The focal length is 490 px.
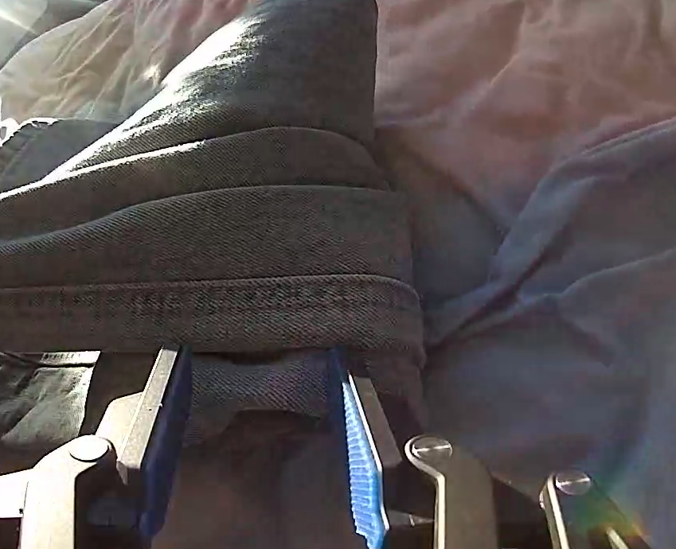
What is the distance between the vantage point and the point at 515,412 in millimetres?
165

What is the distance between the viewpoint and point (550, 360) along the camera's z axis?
167mm

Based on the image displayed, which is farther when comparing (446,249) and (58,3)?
(58,3)

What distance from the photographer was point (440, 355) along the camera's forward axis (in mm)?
186

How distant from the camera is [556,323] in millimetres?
171

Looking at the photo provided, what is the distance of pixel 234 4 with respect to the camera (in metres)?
0.365

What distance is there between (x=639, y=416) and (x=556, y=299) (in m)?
0.057

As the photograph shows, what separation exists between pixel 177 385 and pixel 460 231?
0.144 metres

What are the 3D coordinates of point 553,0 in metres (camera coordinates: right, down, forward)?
(0.139, -0.157, 0.237)

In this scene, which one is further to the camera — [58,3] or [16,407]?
[58,3]

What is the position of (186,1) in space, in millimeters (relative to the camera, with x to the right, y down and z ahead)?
(-139, -264, 396)

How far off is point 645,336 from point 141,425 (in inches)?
6.66

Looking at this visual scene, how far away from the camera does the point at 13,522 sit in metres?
0.060

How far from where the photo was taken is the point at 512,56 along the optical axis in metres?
0.236

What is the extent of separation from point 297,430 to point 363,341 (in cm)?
7.5

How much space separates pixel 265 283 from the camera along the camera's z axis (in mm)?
139

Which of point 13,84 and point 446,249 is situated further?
point 13,84

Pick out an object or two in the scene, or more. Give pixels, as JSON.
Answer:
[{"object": "jeans", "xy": [165, 237]}]
